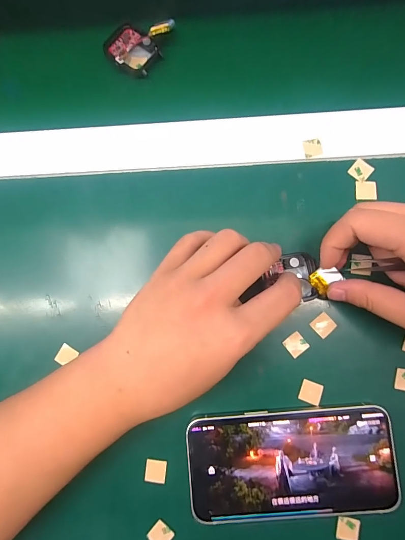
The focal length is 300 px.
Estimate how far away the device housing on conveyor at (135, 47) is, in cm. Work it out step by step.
Opposite edges: (105, 41), (147, 75)
Actual size parallel to the image plane ≈ 4.6 cm
Size in pixels = sqrt((147 - 105)^2 + (75 - 41)^2) = 54 px
Distance from the camera = focal length * actual size / size in pixels = 300 * 4.6 / 54 = 25.6 cm
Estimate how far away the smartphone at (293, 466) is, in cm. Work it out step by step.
Opposite edges: (189, 471), (395, 456)
Actual size parallel to the image plane ≈ 14.9 cm
Size in pixels = sqrt((395 - 189)^2 + (471 - 456)^2) = 207 px
Distance from the camera = focal length * actual size / size in pixels = 300 * 14.9 / 207 = 21.6 cm
